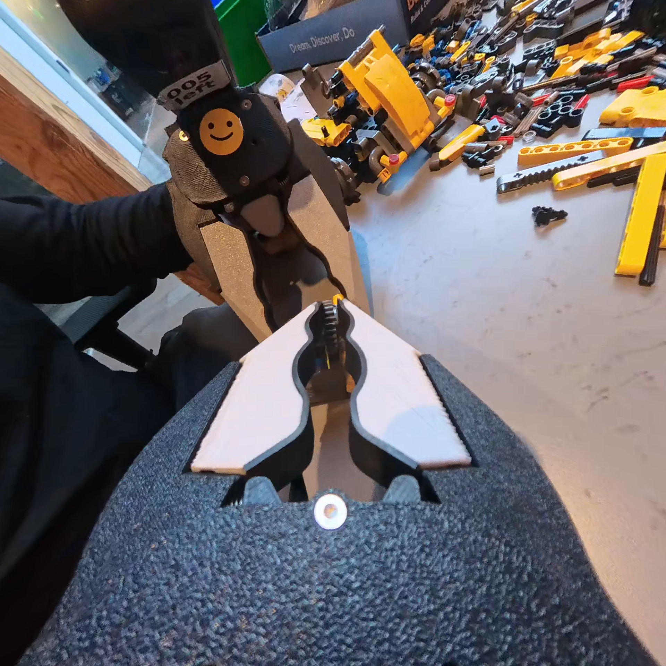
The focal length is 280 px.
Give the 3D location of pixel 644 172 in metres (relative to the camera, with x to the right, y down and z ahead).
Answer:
(0.161, -0.083, 0.144)

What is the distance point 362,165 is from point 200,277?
1070 millimetres

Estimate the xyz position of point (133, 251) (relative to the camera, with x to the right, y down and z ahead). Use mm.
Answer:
(-229, -94, 320)

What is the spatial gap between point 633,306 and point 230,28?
72.4cm

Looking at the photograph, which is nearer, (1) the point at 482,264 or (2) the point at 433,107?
(1) the point at 482,264

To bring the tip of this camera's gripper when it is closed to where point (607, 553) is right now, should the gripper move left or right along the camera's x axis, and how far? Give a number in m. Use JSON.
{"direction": "right", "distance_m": 0.100}

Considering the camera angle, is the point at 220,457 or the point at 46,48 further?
the point at 46,48

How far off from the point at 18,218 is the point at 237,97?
303 millimetres

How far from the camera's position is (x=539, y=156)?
183 mm

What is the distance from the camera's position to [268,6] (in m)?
0.46

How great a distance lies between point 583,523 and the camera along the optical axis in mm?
107

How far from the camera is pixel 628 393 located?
0.387 feet

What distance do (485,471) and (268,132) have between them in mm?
193

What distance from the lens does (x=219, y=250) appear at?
6.75 inches

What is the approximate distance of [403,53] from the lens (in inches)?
13.77

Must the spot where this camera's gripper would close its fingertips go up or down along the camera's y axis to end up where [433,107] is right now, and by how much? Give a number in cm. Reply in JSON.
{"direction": "up", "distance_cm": 16.3}

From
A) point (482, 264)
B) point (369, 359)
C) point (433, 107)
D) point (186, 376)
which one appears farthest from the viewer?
point (186, 376)

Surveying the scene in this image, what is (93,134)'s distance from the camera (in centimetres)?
84.7

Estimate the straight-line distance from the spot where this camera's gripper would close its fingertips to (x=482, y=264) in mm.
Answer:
101

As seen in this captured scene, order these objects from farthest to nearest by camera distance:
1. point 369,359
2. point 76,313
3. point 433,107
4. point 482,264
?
1. point 76,313
2. point 433,107
3. point 482,264
4. point 369,359

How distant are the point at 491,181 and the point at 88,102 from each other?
16.509 ft

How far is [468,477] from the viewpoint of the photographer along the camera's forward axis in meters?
0.06

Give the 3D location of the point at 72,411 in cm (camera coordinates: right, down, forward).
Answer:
(-25.6, 7.8, 27.5)

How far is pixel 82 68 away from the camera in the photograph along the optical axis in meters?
3.91

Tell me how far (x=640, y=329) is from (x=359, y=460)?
145 millimetres

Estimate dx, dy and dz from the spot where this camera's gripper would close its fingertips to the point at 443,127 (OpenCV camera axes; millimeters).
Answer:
(94, -159, 82)

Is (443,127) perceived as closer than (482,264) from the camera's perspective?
No
